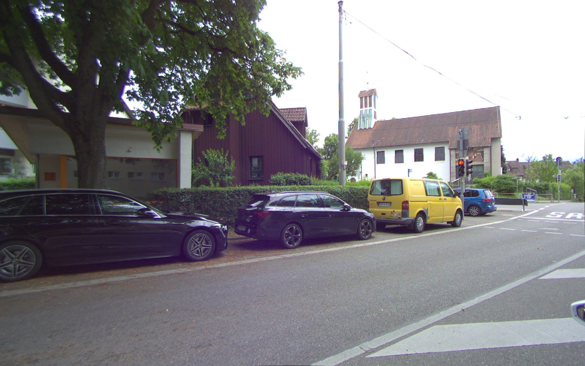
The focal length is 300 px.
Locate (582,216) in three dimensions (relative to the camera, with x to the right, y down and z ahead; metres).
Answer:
(14.96, 1.53, 15.59)

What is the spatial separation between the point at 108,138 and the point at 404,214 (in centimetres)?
1199

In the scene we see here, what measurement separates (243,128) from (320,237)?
35.8 feet

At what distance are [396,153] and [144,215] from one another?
5256cm

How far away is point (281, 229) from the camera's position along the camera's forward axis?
7.60m

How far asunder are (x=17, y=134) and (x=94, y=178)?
309 inches

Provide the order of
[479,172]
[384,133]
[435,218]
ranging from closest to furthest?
1. [435,218]
2. [479,172]
3. [384,133]

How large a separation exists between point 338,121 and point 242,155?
6480mm

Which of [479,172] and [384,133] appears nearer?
[479,172]

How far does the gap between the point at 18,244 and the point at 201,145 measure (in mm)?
12889

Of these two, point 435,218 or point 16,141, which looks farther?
point 16,141

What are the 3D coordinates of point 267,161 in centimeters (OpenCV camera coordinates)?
(-165, -137, 1788)

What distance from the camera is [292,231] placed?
773 centimetres

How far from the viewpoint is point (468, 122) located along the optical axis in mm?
49257

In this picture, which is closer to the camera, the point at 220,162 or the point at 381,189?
the point at 381,189

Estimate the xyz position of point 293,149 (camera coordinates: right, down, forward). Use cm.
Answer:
(-4, -200, 1764)

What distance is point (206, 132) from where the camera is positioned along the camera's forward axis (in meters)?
17.2

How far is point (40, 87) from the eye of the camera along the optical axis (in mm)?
7187

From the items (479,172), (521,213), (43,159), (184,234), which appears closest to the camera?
(184,234)

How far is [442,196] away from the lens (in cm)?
1202

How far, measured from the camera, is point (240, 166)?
18.2 metres

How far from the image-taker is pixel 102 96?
7.83m

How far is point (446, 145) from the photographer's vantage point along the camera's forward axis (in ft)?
154
